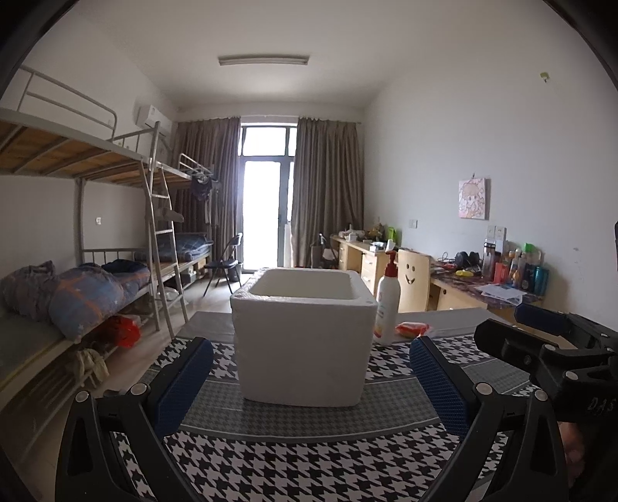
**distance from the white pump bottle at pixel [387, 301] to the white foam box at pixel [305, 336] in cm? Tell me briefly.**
Roughly 25.0 cm.

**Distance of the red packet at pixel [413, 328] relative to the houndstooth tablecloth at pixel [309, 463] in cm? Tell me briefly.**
About 39.5 cm.

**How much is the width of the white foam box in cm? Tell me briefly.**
Looks like 16.6 cm.

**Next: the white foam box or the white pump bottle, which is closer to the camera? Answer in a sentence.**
That's the white foam box.

